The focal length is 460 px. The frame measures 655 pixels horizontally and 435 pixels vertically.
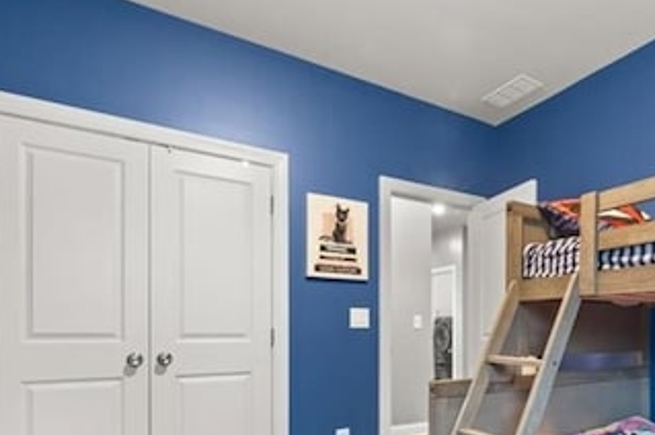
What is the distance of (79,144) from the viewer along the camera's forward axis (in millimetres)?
2766

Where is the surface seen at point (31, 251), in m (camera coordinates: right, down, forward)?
(-1.33, 0.22, 2.60)

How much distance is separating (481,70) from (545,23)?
56 centimetres

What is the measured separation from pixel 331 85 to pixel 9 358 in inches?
91.2

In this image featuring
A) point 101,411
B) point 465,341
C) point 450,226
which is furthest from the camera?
point 450,226

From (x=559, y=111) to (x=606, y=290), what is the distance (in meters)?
2.05

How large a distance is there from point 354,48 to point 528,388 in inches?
88.8

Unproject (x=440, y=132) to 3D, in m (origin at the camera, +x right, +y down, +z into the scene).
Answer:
(0.92, -0.62, 3.62)

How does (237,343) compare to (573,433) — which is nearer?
(573,433)

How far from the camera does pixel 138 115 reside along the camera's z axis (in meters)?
2.91

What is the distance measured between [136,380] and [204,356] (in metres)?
0.34

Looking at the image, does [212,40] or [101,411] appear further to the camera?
[212,40]

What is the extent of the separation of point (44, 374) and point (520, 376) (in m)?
2.26

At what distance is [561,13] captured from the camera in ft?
8.20

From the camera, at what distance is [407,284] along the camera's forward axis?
16.0 ft

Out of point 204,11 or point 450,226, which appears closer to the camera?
point 204,11

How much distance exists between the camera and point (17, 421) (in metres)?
2.41

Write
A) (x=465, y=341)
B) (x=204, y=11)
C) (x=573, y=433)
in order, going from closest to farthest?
(x=573, y=433)
(x=204, y=11)
(x=465, y=341)

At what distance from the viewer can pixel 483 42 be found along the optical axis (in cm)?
284

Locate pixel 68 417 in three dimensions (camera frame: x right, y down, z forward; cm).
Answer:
(-121, 102, 248)

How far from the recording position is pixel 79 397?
2513mm

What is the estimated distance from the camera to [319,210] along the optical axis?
3.12 m

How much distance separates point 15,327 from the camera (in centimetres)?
249
